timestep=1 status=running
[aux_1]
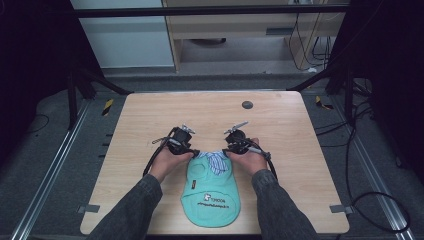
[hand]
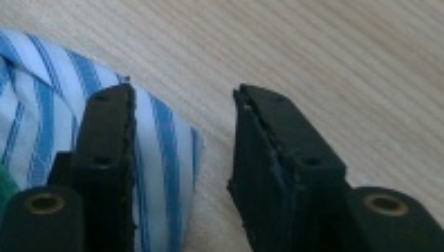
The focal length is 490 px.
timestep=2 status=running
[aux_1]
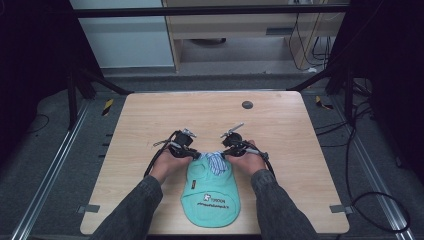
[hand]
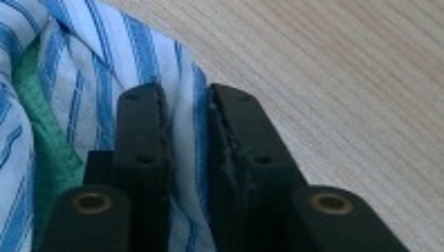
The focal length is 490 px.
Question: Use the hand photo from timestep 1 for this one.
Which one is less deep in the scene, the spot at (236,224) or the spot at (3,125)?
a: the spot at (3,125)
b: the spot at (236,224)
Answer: a

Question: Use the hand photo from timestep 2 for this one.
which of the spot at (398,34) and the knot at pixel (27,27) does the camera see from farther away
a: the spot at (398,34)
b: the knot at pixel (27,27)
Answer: a

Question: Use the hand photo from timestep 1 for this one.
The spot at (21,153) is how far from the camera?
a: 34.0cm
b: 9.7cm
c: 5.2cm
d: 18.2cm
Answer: b

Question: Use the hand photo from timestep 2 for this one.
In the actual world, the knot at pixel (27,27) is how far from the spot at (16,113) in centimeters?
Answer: 1.7cm

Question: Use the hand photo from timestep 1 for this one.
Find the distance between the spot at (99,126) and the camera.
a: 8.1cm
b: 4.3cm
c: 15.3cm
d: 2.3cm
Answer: a

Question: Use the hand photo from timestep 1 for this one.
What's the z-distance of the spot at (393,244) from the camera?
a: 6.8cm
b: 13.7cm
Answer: a

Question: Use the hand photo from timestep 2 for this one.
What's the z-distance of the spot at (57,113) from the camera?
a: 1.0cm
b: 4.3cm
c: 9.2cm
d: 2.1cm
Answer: c

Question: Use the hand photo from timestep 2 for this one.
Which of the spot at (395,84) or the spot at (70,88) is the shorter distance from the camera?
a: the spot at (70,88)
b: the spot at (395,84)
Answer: a

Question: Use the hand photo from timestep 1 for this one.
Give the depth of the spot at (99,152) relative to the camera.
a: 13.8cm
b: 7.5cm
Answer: b

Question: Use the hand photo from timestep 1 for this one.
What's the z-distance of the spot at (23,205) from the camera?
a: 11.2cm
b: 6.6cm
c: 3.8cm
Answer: b

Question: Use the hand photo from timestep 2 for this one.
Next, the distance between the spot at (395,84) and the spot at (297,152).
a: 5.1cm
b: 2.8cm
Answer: b

